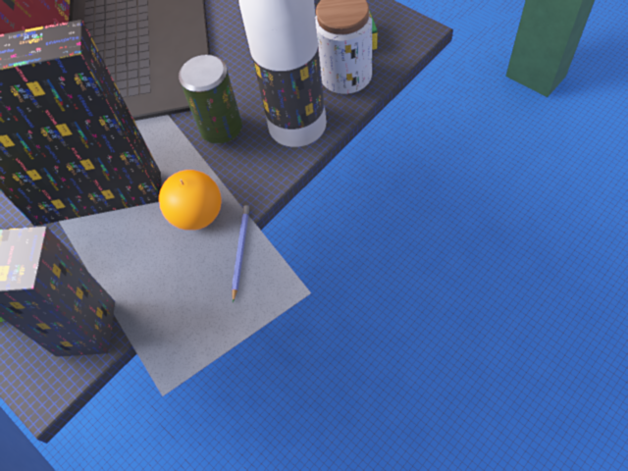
What's the additional depth of the jar at [344, 44] compared with the box at [68, 130], in cm? -> 13.4 centimetres.
How much farther from the camera is the point at [427, 430] than the can at [211, 98], in cm? -> 70.5 centimetres.
Estimate the real-world distance between the can at [211, 98] and the pencil at [239, 251]. Measure in cm. -> 21.2 centimetres.
What is the depth value of the pencil at [239, 251], in cm? -> 81.6 centimetres.
Could you estimate how far the point at [123, 466] is from the camera, in cm? -> 155.6 centimetres.
What's the camera depth reading for the point at [152, 98], in cm? -> 96.0 centimetres.
